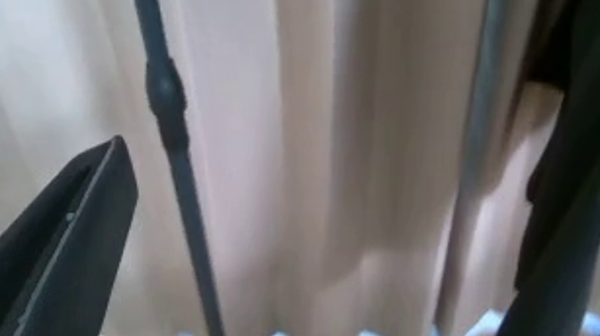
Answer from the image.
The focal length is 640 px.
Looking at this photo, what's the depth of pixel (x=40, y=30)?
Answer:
In camera coordinates, pixel (x=40, y=30) has a depth of 80.1 cm.
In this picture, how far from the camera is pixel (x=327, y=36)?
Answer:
Along the camera's viewing axis, pixel (x=327, y=36) is 77.5 cm out.
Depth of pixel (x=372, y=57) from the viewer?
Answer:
From the lens, pixel (x=372, y=57) is about 82.6 cm away.
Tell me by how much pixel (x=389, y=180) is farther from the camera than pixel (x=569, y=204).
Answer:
The offset in depth of pixel (x=389, y=180) relative to pixel (x=569, y=204) is 44.1 cm.
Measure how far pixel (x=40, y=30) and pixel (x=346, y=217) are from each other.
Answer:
The segment joining pixel (x=40, y=30) and pixel (x=346, y=217) has a length of 50.7 cm.
